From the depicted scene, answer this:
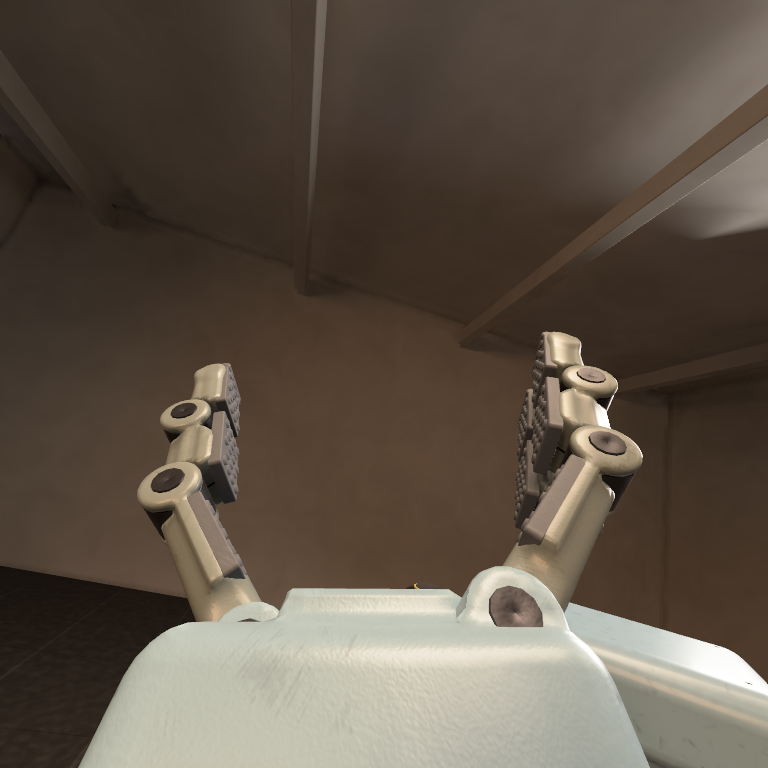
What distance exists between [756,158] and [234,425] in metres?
3.004

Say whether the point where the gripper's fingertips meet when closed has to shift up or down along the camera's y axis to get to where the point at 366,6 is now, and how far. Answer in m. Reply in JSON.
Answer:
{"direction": "up", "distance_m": 1.802}

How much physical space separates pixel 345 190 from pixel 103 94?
1781 mm

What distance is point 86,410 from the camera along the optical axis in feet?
10.972

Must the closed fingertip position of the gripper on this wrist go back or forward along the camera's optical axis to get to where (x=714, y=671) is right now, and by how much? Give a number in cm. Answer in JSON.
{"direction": "forward", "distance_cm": 22.4}

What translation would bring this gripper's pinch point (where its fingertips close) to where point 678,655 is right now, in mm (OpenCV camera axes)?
(332, 306, 254)

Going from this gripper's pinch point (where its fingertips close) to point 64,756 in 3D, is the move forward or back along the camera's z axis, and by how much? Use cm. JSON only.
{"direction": "forward", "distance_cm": 134.9}

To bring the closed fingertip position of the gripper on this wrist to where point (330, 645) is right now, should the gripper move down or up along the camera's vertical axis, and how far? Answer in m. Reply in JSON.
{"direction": "down", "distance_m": 0.036}

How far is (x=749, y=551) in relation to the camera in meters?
3.689

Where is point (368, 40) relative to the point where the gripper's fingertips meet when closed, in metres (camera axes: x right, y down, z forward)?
(-0.079, -1.765, 1.686)

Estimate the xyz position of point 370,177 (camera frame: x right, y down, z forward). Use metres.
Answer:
(-0.101, -1.540, 2.657)

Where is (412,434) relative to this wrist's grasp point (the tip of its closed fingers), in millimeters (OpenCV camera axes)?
(324, 573, 3888)

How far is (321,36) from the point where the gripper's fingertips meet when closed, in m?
2.240

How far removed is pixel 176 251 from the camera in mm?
3847

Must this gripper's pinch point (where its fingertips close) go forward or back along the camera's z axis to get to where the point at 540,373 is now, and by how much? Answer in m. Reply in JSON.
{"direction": "back", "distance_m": 0.025}

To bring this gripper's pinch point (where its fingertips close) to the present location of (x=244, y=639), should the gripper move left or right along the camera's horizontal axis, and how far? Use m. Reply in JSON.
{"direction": "left", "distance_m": 0.018}

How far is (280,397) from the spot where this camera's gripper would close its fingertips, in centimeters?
380.0

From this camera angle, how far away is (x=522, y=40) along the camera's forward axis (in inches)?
66.32

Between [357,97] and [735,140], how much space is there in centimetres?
190.7

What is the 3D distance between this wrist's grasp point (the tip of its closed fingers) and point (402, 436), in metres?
3.907
